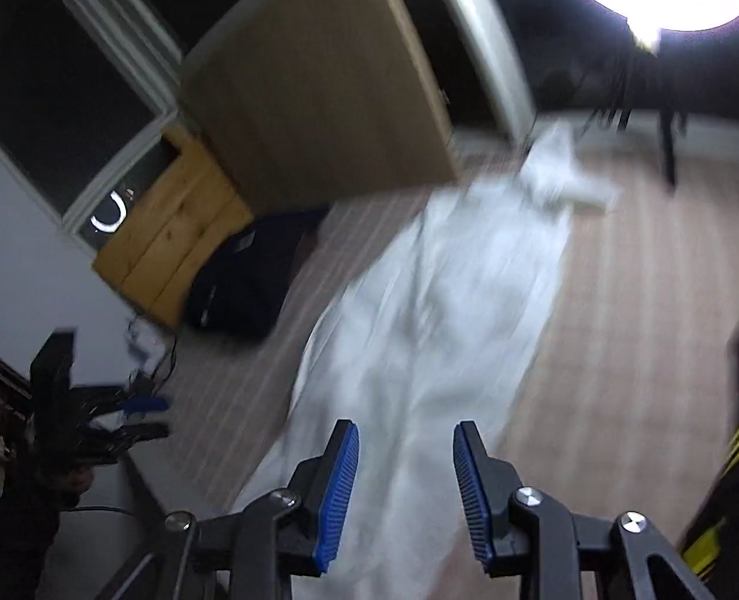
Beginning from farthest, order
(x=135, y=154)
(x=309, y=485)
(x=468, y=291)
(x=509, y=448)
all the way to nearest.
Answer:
(x=135, y=154)
(x=468, y=291)
(x=509, y=448)
(x=309, y=485)

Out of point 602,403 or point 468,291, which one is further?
point 468,291

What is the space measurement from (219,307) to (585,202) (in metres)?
0.549

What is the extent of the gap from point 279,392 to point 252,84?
1.736ft

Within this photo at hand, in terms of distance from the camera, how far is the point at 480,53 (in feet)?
1.432

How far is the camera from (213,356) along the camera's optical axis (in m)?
0.566

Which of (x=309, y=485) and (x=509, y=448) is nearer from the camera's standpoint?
(x=309, y=485)

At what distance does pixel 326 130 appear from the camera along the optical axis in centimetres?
56.5

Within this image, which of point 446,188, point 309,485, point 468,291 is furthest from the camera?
point 446,188

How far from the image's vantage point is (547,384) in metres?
0.252

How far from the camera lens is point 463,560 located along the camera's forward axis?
7.83 inches

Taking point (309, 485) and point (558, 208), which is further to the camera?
point (558, 208)

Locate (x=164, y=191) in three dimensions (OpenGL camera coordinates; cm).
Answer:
(-48.0, 26.2, -71.7)

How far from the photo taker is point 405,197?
544 millimetres

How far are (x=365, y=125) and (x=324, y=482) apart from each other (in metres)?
0.539

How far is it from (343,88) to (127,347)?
2.264 feet

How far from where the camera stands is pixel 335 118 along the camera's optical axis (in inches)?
21.03

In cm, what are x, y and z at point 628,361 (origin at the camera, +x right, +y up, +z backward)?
(20.0, -4.3, -22.3)

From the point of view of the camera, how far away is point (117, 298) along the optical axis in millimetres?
670

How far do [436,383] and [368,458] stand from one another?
0.280ft

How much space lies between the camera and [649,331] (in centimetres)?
22.5

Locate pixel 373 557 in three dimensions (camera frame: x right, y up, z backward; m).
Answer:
(-0.002, -0.196, -0.225)

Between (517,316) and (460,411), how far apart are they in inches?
4.08
